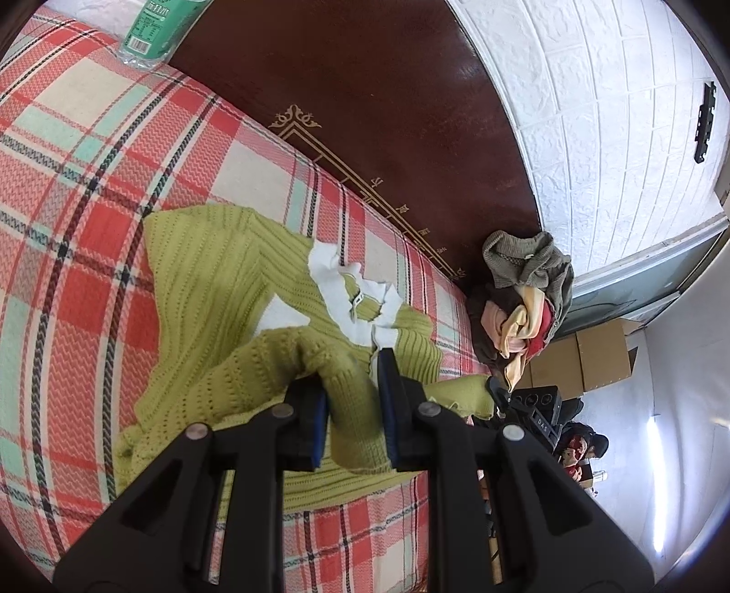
Which is closer to the camera if you compare pixel [157, 412] and the green sweater at [215, 283]?
pixel [157, 412]
Which is closer to the camera if you compare pixel [536, 309] and pixel [390, 71]?
pixel [390, 71]
Which is closer to the camera if you compare pixel [261, 158] and pixel [320, 419]?
pixel [320, 419]
Which is closer to the camera if you compare pixel [416, 205] and pixel [374, 147]?
pixel [374, 147]
